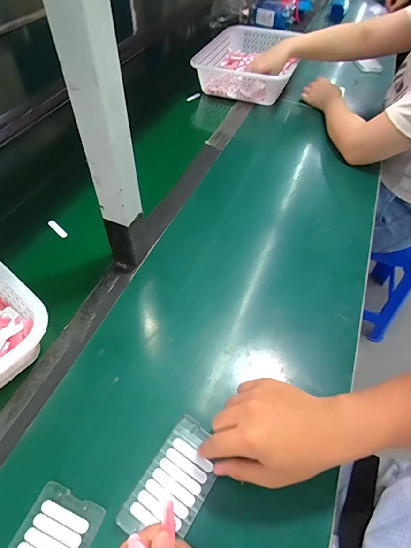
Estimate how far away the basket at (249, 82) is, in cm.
97.2
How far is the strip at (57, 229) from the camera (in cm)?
58.3
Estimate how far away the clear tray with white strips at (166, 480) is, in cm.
35.3
